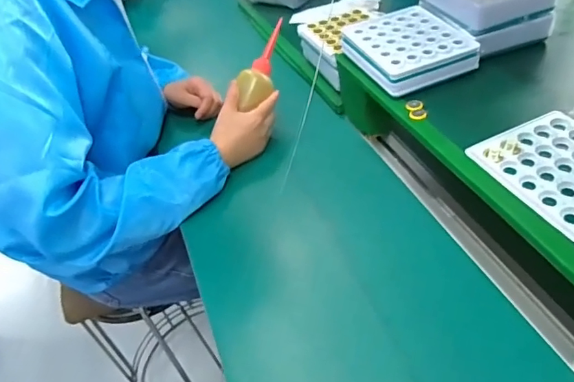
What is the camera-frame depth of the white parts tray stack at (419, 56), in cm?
65.2
